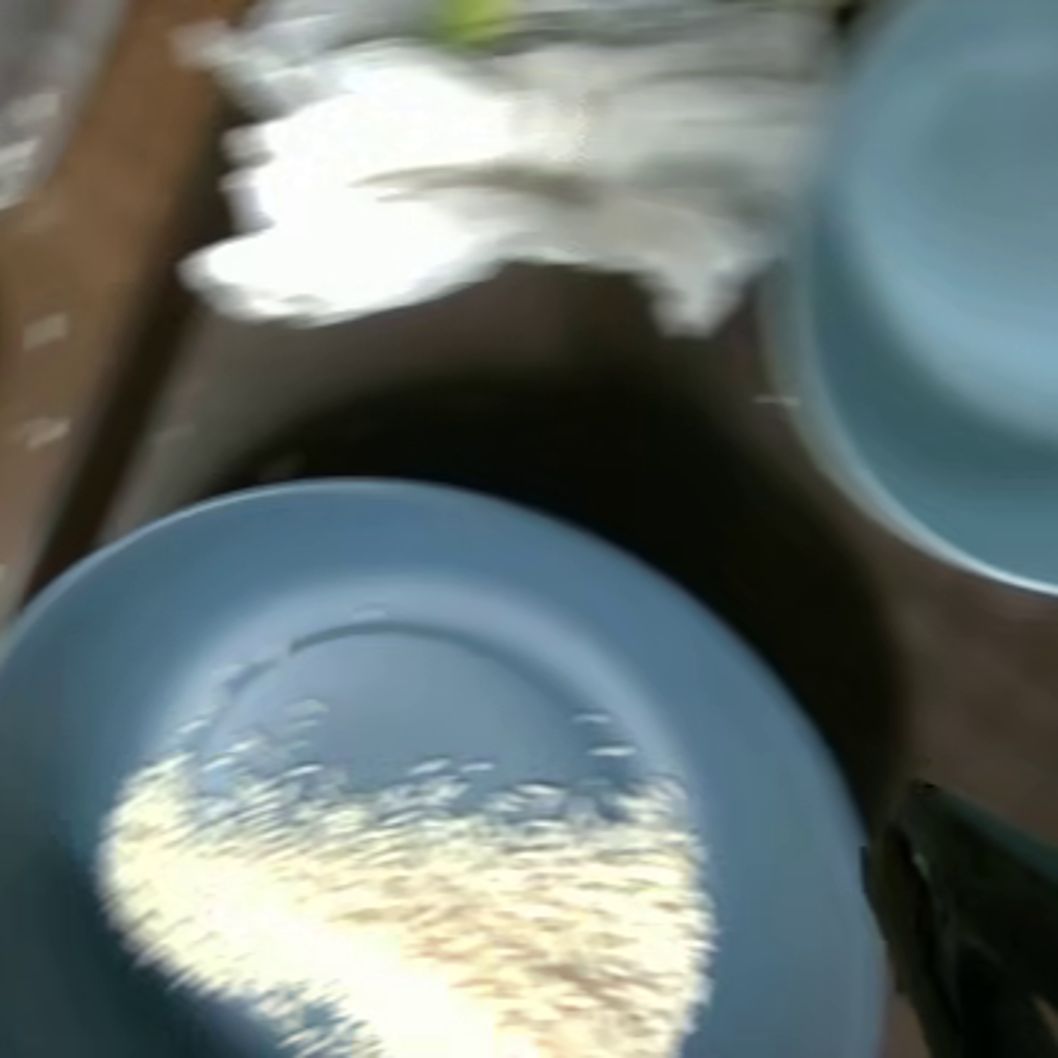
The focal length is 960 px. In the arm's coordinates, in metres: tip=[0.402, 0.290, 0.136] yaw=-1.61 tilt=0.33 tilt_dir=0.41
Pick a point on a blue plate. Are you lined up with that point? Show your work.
Blue plate: at (409, 603)
Where the gripper would land: (480, 596)
Error right in the picture ≈ -0.018 m
Error up in the picture ≈ -0.004 m
Picture right, in the arm's axes = (cos(yaw), sin(yaw)) = (cos(-1.61), sin(-1.61)) = (-0.039, -0.999)
Picture up, in the arm's axes = (-sin(yaw), cos(yaw)) = (0.999, -0.039)
Move = error right · picture right + error up · picture up = -0.018 · (-0.039, -0.999) + (-0.004) · (0.999, -0.039) = (-0.003, 0.018) m
Goal = tip + move = (0.402, 0.290) + (-0.003, 0.018) = (0.399, 0.308) m
Length of the move = √((-0.003)² + 0.018²) = 0.018 m
Lined up (within 0.02 m)? 0.018 < 0.02, so yes
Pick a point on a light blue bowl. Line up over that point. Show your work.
Light blue bowl: at (1056, 298)
Where the gripper would land: (480, 596)
Error right in the picture ≈ 0.123 m
Error up in the picture ≈ 0.070 m
Picture right, in the arm's axes = (cos(yaw), sin(yaw)) = (cos(-1.61), sin(-1.61)) = (-0.039, -0.999)
Picture up, in the arm's axes = (-sin(yaw), cos(yaw)) = (0.999, -0.039)
Move = error right · picture right + error up · picture up = 0.123 · (-0.039, -0.999) + 0.070 · (0.999, -0.039) = (0.065, -0.126) m
Goal = tip + move = (0.402, 0.290) + (0.065, -0.126) = (0.467, 0.164) m
Length of the move = √(0.065² + (-0.126)²) = 0.142 m
Lined up before moving (within 0.02 m)? 0.142 ≥ 0.02, so no
